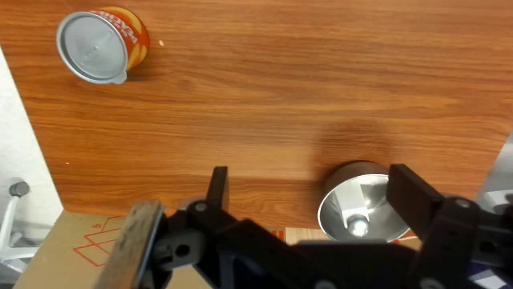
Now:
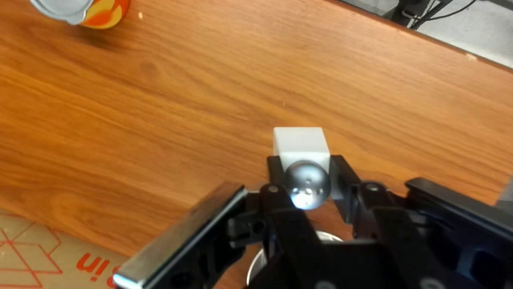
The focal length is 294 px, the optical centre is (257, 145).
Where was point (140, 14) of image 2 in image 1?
[161, 42]
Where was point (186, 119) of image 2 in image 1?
[230, 114]
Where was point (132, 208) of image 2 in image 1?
hidden
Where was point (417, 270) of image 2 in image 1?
on the gripper
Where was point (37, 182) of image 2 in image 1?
[133, 192]
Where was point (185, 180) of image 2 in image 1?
[245, 160]
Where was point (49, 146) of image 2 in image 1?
[131, 166]
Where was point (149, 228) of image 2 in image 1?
[229, 200]
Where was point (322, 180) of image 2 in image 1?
moved
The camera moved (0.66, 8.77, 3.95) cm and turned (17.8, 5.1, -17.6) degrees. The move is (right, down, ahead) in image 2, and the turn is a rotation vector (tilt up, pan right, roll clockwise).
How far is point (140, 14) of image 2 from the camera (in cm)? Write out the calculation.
Match in image 1: (161, 42)
Lens distortion: small
With the camera's turn undone = (161, 42) rotated by (-17.8, -5.1, 17.6) degrees = (160, 108)
Parallax in y = 108 - 14 = 94 px
Pixels from centre = 108 - 145 = -37 px
Depth = (focal length * move down - pixels from centre * move ahead) / parallax = (294 * 8.77 - (-37) * 3.95) / 94 = (2578.38 - (-146.15)) / 94 = 2724.53 / 94 = 29.0 cm
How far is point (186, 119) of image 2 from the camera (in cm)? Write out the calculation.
Match in image 1: (230, 114)
Lens distortion: small
With the camera's turn undone = (230, 114) rotated by (-17.8, -5.1, 17.6) degrees = (200, 194)
Parallax in y = 194 - 119 = 75 px
Pixels from centre = 194 - 145 = 49 px
Depth = (focal length * move down - pixels from centre * move ahead) / parallax = (294 * 8.77 - 49 * 3.95) / 75 = (2578.38 - 193.55) / 75 = 2384.83 / 75 = 31.8 cm
